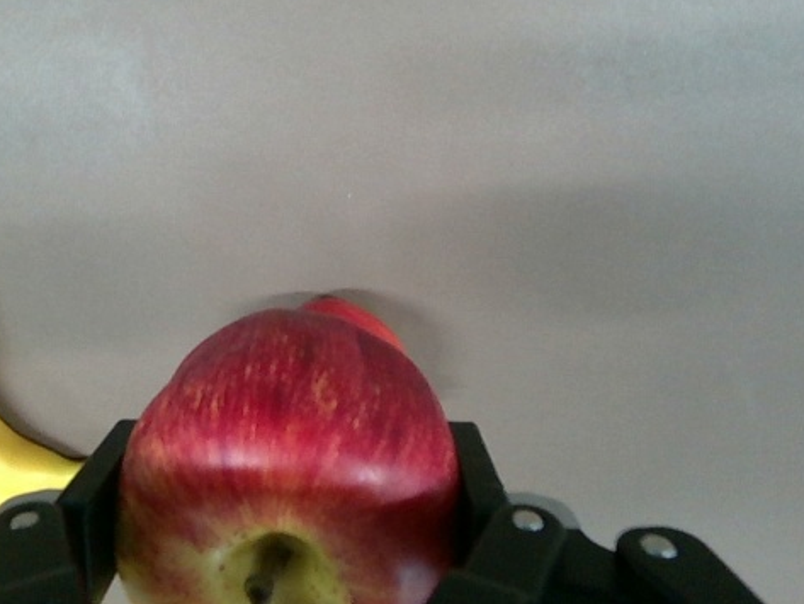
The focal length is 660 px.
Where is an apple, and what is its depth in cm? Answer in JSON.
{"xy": [291, 472], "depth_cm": 11.2}
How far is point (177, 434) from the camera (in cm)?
11.7
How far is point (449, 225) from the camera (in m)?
0.358
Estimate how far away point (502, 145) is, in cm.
34.8
